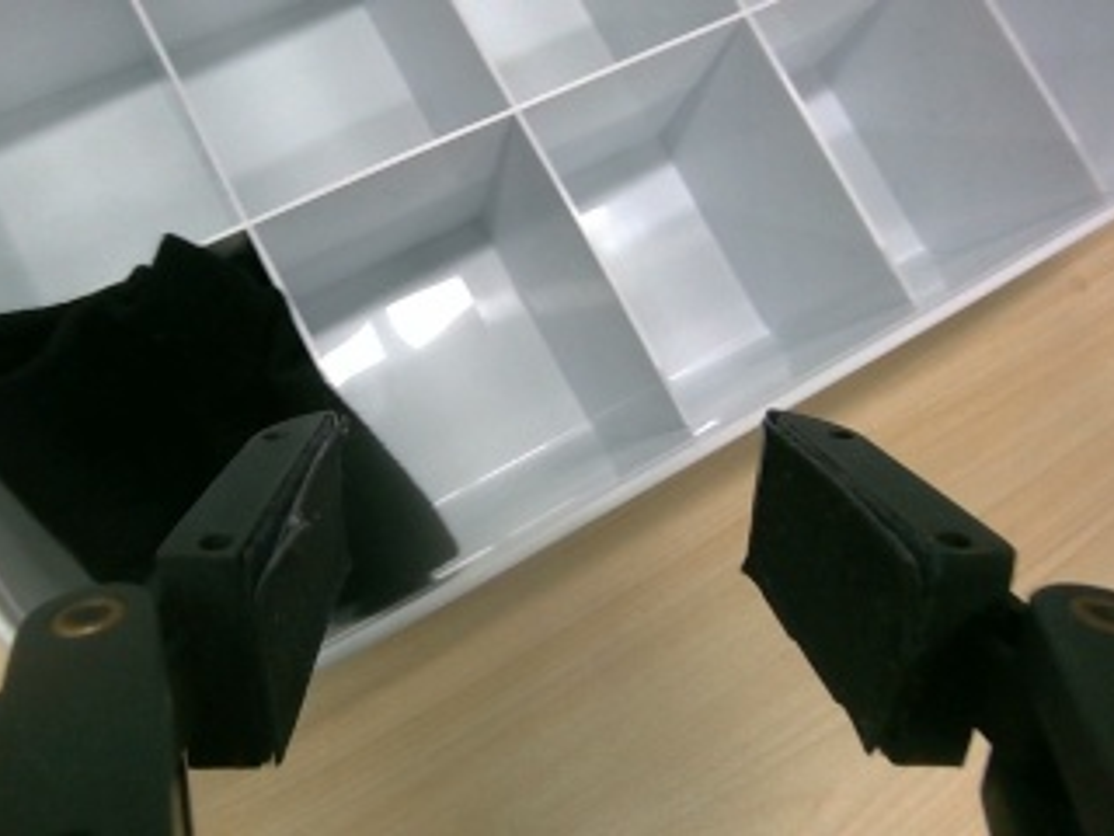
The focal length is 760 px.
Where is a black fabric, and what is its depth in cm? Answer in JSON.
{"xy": [109, 391], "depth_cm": 12.9}
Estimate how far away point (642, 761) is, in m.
0.202
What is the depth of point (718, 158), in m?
0.205
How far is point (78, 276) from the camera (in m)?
0.195
